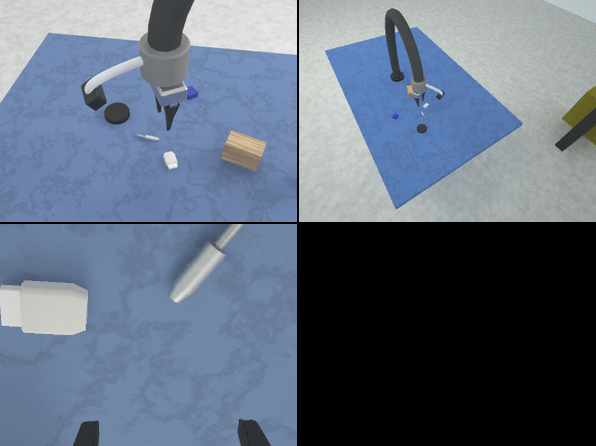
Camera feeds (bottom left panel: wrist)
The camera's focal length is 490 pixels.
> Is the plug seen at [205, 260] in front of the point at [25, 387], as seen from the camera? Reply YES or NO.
YES
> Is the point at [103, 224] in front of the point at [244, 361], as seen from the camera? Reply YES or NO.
YES
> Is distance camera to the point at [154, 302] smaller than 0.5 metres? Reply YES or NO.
YES
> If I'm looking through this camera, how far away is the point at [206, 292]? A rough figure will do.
Estimated at 0.20 metres.
